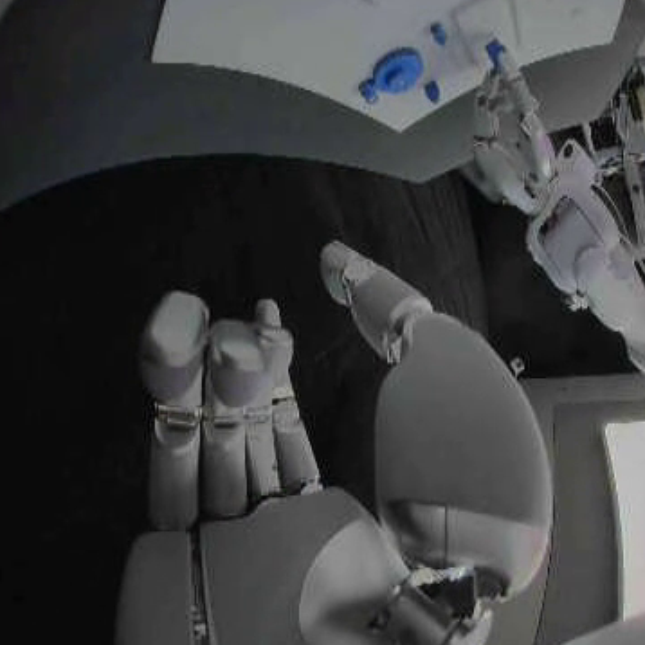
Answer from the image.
> what is distance of the surface at (256, 125) to the camera
Measure in centimeters. A rough figure will do. Return JSON.
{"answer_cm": 27}
> For the surface at (402, 193) and the surface at (319, 121), how much farther from the camera is the first? Measure in centimeters. A rough figure will do. Return JSON.
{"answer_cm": 93}
> Can you tell if the surface at (453, 299) is more than 100 centimetres away from the camera? Return JSON.
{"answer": true}
> Give the depth of the surface at (244, 130) relative to the camera. Measure in centimeters. A rough figure will do. Return JSON.
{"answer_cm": 27}
> Along the viewing direction, how far away is the surface at (444, 163)? Measure in centimeters. A rough figure will do. Return JSON.
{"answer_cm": 63}
